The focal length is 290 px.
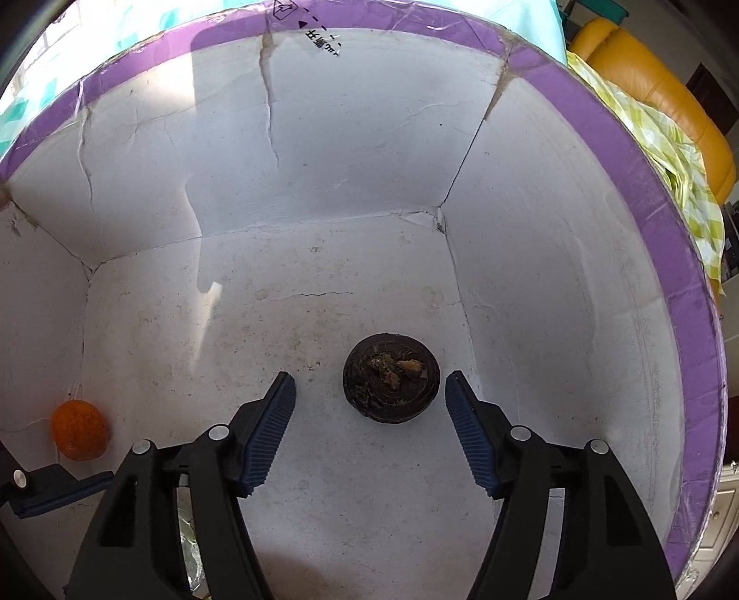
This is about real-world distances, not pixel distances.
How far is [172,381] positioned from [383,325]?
0.112 metres

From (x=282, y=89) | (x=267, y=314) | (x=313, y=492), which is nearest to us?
(x=282, y=89)

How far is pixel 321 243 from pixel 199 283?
0.230 feet

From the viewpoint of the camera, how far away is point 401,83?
8.2cm

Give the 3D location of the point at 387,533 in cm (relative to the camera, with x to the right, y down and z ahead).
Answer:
(0.8, 10.9, 10.5)

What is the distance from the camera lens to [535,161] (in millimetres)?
74

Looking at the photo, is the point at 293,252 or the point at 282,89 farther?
the point at 293,252

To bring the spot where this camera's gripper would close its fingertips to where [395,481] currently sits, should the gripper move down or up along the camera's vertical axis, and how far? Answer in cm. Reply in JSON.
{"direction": "down", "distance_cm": 4.5}

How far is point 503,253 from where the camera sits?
0.342 feet

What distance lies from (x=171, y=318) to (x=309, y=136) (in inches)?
4.48

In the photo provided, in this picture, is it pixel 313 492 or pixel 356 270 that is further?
pixel 356 270

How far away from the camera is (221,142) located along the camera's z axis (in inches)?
3.76

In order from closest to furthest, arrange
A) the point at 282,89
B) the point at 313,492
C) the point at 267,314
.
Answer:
the point at 282,89 → the point at 313,492 → the point at 267,314

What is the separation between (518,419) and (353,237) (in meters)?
0.119

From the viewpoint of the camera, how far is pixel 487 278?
0.117 m

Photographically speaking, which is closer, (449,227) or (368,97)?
(368,97)

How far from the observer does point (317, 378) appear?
125 mm

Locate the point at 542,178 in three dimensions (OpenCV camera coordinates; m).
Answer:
(0.055, -0.041, 0.073)

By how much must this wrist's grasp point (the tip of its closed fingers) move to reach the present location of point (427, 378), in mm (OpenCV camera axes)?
(22, -8, -19)

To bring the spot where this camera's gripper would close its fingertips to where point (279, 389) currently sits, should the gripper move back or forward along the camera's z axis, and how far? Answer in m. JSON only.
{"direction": "back", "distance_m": 0.028}

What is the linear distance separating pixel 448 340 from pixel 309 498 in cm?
10.2

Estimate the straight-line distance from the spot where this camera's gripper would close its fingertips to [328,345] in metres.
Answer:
0.028

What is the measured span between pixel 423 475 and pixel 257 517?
83mm

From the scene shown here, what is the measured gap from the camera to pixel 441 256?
5.86 inches

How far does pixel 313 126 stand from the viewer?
0.099 meters

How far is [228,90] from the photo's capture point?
0.245 feet

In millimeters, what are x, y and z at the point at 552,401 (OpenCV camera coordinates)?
(63, 33, 81)
